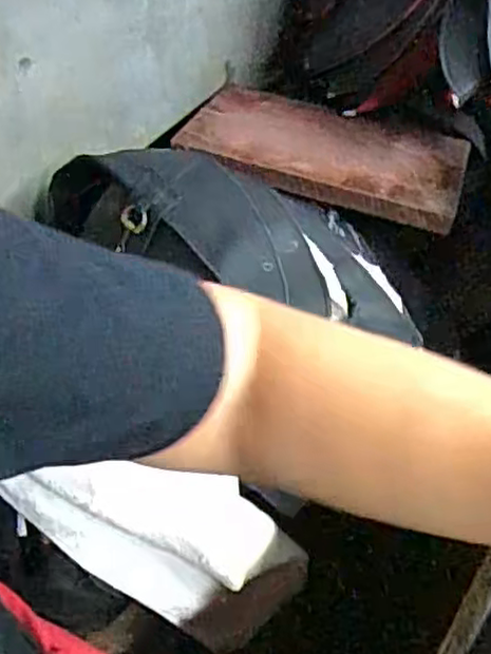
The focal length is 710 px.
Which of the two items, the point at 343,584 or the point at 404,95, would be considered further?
the point at 404,95

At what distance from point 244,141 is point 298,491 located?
0.46 meters

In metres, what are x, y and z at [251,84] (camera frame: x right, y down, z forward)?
(0.007, -0.277, 0.818)

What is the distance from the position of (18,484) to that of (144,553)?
0.344 feet

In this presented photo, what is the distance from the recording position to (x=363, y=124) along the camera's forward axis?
0.79 metres

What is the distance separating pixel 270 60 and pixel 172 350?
24.89 inches

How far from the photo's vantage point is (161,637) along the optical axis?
573 millimetres

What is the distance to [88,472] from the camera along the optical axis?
1.532 feet

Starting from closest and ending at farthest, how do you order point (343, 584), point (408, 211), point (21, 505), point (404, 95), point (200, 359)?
point (200, 359) → point (21, 505) → point (343, 584) → point (408, 211) → point (404, 95)

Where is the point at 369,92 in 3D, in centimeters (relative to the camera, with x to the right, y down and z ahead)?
(13.0, -24.9, 76.4)

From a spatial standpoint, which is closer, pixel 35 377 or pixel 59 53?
pixel 35 377

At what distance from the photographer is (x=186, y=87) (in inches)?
30.06

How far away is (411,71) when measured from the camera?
73.8 cm

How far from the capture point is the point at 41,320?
241 millimetres

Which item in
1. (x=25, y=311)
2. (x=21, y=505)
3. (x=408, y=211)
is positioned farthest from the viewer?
(x=408, y=211)

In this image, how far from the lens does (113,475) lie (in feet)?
1.54

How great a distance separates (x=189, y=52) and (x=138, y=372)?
56.1 centimetres

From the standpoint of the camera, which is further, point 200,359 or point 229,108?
point 229,108

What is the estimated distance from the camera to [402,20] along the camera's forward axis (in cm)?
70.8

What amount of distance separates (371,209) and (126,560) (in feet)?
1.26

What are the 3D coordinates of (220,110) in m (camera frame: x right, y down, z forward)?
(-0.028, -0.236, 0.776)

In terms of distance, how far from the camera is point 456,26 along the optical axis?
0.69 m

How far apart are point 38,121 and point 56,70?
4.7 centimetres
